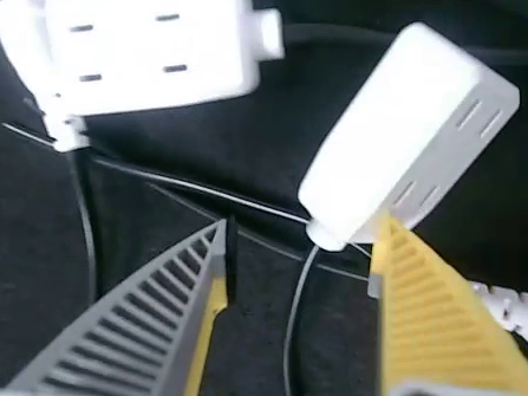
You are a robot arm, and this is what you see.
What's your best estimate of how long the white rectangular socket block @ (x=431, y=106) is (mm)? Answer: Looks like 50 mm.
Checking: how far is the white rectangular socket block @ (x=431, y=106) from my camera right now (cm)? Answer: 10.9 cm, roughly.
